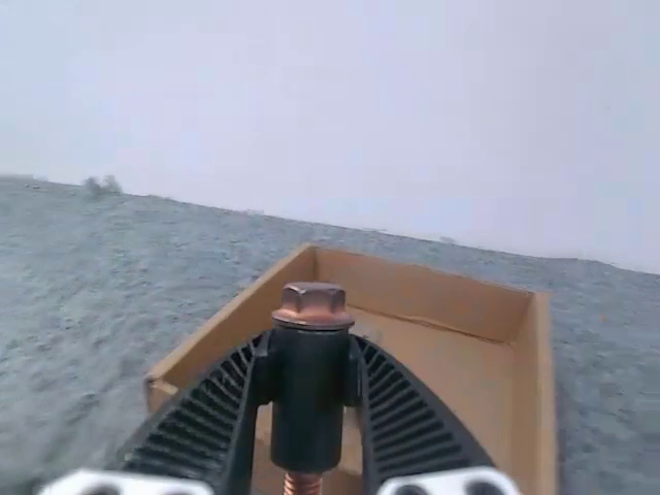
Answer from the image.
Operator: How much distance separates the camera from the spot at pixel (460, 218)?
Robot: The depth is 41.7 cm.
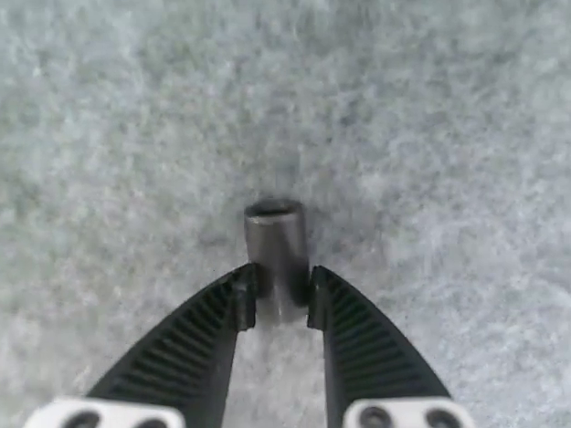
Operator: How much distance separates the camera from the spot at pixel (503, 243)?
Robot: The depth is 13.5 cm.
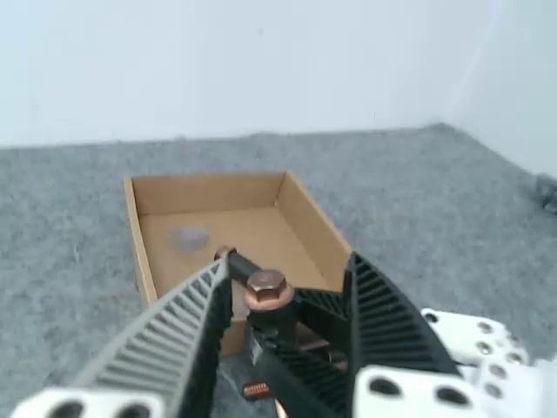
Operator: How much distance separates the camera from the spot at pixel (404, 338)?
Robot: The depth is 8.6 cm.
